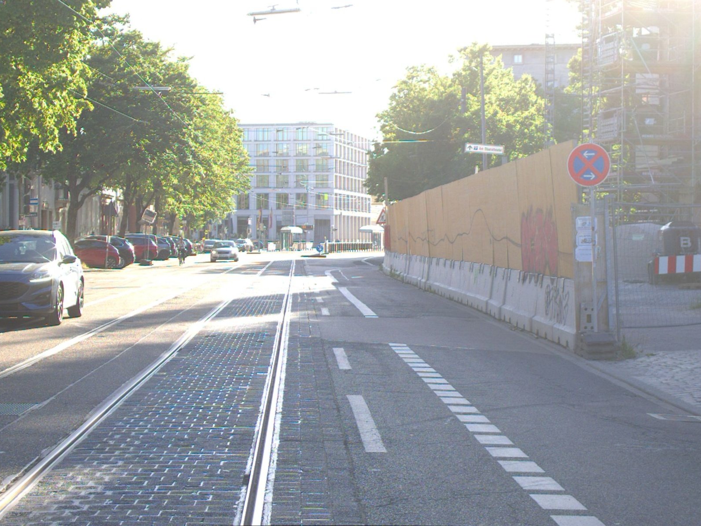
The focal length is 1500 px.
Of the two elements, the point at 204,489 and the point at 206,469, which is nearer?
the point at 204,489

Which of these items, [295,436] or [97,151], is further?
[97,151]

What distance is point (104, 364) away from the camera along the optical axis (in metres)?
17.6

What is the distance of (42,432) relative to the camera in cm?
1139

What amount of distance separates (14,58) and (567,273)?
14.7m

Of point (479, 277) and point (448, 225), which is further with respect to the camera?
point (448, 225)

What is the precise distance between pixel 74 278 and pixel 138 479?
17134 millimetres

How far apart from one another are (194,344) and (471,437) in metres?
10.1

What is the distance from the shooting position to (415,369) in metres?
17.9

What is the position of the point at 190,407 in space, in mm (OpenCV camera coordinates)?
(-1427, 1280, 13338)

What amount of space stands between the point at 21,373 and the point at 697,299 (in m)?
22.3

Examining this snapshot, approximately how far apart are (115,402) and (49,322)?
1288 centimetres

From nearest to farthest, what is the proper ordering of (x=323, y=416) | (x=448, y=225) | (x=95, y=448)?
(x=95, y=448), (x=323, y=416), (x=448, y=225)

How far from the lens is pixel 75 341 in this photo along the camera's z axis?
21.5 m

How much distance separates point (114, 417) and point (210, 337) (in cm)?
1021

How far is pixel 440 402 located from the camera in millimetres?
14270

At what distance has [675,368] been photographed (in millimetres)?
19134

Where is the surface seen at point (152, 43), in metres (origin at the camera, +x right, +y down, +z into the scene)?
(-9.23, -10.17, 69.74)

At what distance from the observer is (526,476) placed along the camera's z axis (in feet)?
32.2

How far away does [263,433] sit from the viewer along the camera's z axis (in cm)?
1163

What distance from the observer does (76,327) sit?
24.8 meters

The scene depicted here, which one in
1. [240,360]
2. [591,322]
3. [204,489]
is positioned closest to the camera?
[204,489]

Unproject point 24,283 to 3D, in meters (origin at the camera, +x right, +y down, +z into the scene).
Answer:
(-5.56, 0.35, 25.50)
